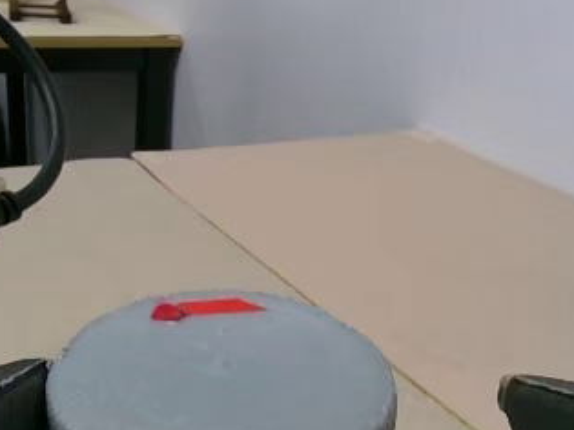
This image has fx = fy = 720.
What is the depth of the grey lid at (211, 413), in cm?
8.9
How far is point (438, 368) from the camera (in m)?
0.423
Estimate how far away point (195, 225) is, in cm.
59.3
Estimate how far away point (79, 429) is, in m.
0.080
